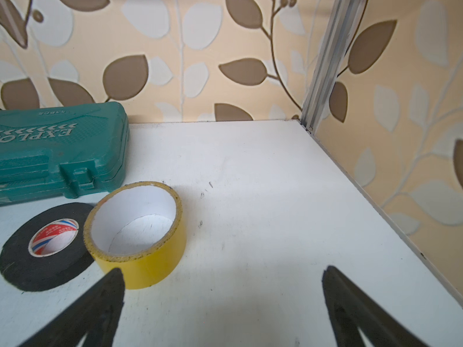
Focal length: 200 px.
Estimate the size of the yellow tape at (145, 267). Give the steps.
Physical size: about 10.0 cm
Edges: (110, 193), (170, 272)
Size in the image = sqrt((170 - 110)^2 + (272 - 193)^2) = 99 px
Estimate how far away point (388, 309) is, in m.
0.193
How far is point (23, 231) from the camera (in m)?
0.214
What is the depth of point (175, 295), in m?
0.191
